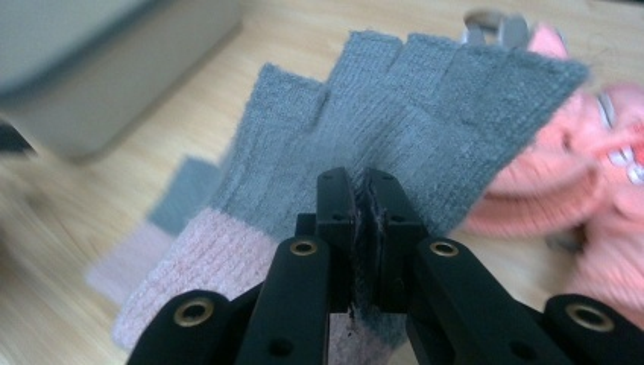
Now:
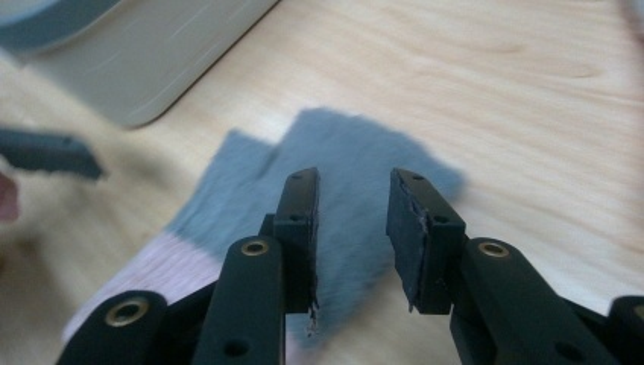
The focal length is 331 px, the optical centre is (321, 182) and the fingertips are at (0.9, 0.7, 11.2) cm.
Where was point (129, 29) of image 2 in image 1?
[80, 90]
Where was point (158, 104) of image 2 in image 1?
[101, 144]
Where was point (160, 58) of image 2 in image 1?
[103, 109]
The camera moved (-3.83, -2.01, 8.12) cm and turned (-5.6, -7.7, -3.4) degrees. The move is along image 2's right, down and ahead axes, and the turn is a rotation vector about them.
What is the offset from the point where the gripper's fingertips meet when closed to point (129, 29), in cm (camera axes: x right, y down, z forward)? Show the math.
Same point in image 1: (80, 90)
Lens distortion: small
With the camera's turn undone = (80, 90) rotated by (5.6, 7.7, 3.4) degrees = (142, 51)
Parallax in y = 51 - 29 = 22 px
Pixels from centre = 51 - 182 = -131 px
Depth = (focal length * move down - pixels from centre * move ahead) / parallax = (331 * (-2.01) - (-131) * 8.12) / 22 = (-665.31 - (-1063.72)) / 22 = 398.41 / 22 = 18.1 cm
Right of the camera = (x - centre x) * depth / focal length = (129 - 321) * 18.1 / 331 = -10.5 cm
Down from the camera = (y - centre y) * depth / focal length = (29 - 182) * 18.1 / 331 = -8.4 cm
Offset = (right, down, depth) - fingertips = (-10.5, -8.4, 18.1) - (0.9, 0.7, 11.2) = (-11.4, -9.1, 6.9) cm
Is that point where the fingertips would close? no
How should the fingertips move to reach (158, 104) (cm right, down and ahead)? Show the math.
Same point in image 1: (101, 144)
Lens distortion: small
With the camera's turn undone = (101, 144) rotated by (5.6, 7.7, 3.4) degrees = (160, 104)
Parallax in x = 160 - 158 = 2 px, too small to triangulate
Depth by eye: about 22.1 cm
Right of the camera = (x - centre x) * depth / focal length = (158 - 321) * 22.1 / 331 = -10.9 cm
Down from the camera = (y - centre y) * depth / focal length = (104 - 182) * 22.1 / 331 = -5.2 cm
Offset = (right, down, depth) - fingertips = (-10.9, -5.2, 22.1) - (0.9, 0.7, 11.2) = (-11.8, -5.9, 10.9) cm
Is that point where the fingertips would close? no
